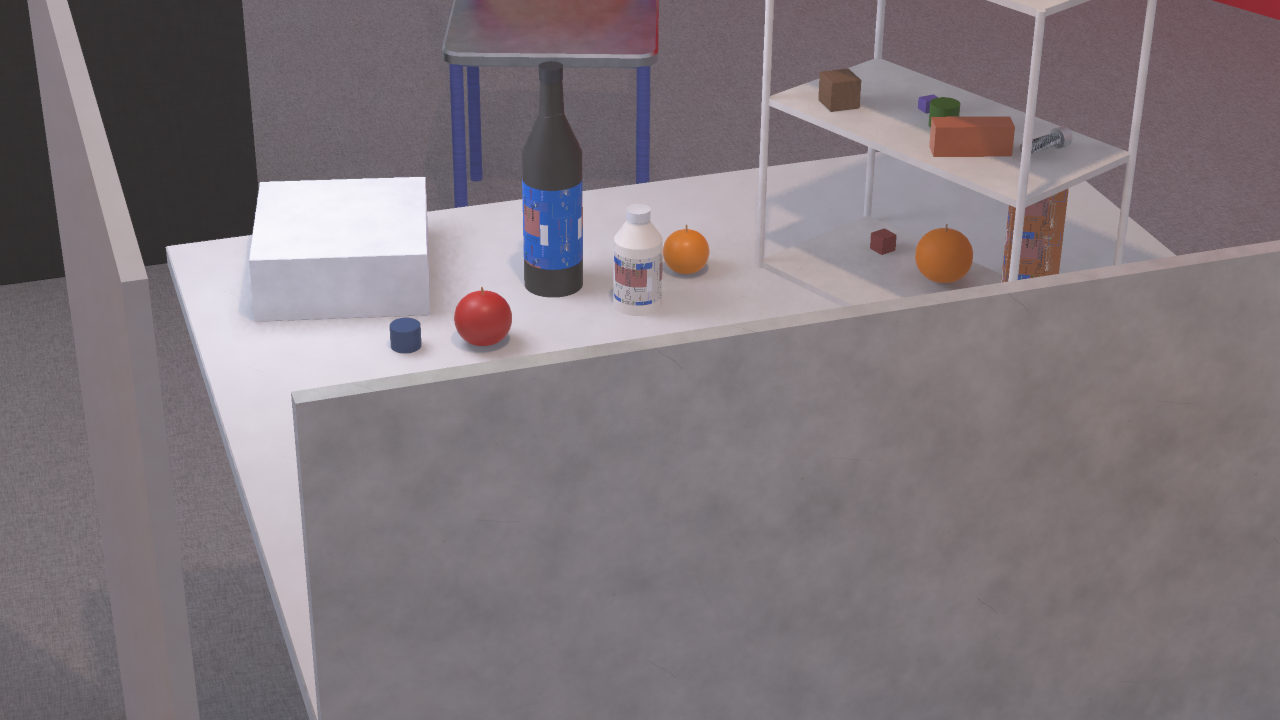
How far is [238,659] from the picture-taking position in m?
3.360

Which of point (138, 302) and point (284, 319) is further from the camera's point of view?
point (284, 319)

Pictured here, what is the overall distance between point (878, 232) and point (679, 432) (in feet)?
3.490

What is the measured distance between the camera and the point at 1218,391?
80.13 inches

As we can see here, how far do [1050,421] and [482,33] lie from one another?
2657 mm

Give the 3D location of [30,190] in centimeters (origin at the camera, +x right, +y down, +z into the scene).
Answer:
(-123.2, -34.3, 436.4)

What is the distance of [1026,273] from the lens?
2619 millimetres

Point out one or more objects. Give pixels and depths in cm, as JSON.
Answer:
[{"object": "block", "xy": [883, 241], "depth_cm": 284.4}, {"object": "box", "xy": [340, 249], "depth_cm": 268.3}]

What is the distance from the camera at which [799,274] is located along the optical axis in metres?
2.803

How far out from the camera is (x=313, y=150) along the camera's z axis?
505.0 cm

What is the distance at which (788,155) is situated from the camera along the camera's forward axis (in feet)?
16.558

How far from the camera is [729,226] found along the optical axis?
2946 mm

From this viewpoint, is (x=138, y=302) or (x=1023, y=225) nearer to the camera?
(x=138, y=302)

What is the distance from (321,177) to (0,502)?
1.405 metres

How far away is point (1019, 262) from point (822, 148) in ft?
8.201

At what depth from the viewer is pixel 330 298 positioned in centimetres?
269.2

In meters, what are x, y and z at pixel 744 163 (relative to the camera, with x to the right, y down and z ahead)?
(0.242, -0.455, 5.005)

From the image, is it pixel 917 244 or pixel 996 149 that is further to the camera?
pixel 917 244
